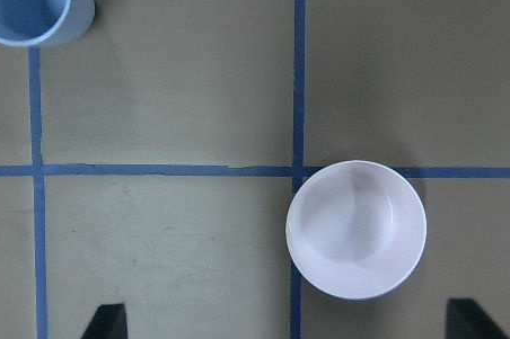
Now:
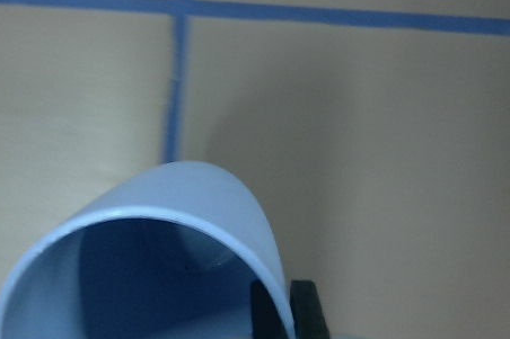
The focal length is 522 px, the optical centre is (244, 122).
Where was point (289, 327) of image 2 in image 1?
on the gripper
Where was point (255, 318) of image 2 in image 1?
on the gripper
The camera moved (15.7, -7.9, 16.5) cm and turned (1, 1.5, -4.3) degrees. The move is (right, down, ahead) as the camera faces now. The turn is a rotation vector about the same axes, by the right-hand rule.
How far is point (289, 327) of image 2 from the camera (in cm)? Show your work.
Match in image 1: it moves with the camera, so can't triangulate
Depth by eye ≈ 13.0 cm
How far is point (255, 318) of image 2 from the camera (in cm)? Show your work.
Match in image 1: it moves with the camera, so can't triangulate
Depth by eye ≈ 13.6 cm
